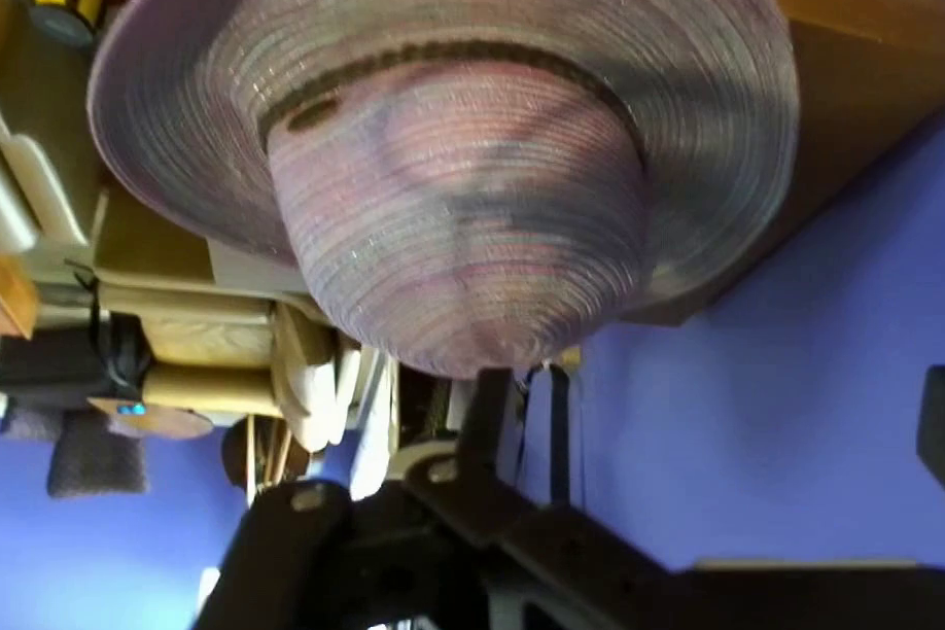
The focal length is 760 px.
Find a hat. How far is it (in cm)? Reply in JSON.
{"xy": [471, 119], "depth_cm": 33.7}
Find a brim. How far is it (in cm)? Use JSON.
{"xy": [261, 9], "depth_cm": 32.0}
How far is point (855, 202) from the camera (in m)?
0.558
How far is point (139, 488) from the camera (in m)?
4.044
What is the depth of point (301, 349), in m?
3.263
